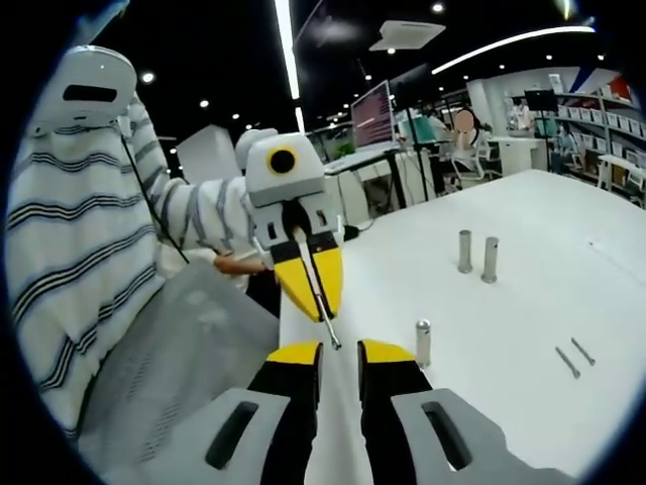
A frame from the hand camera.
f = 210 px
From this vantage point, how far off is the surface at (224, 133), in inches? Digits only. 144.0
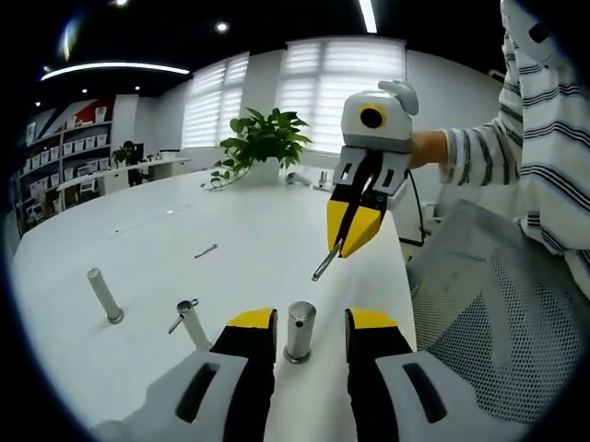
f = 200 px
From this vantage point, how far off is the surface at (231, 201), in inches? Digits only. 22.4
